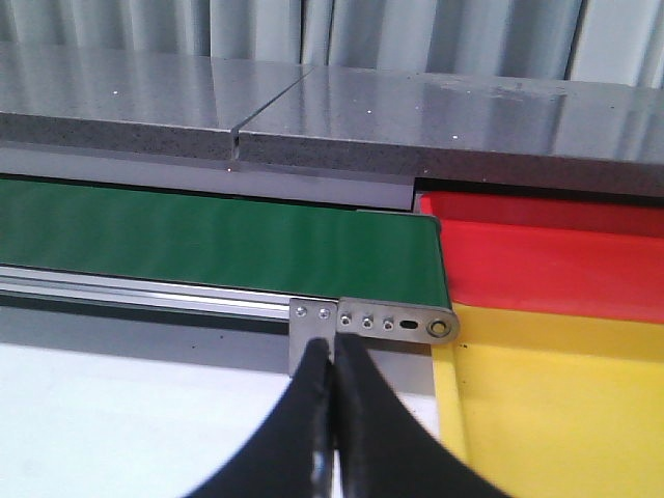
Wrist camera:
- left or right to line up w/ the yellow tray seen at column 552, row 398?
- Right
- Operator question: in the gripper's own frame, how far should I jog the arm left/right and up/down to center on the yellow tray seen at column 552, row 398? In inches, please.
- Right by 6.0 in; down by 6.3 in
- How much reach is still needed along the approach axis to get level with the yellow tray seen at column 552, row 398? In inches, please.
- Approximately 7.9 in
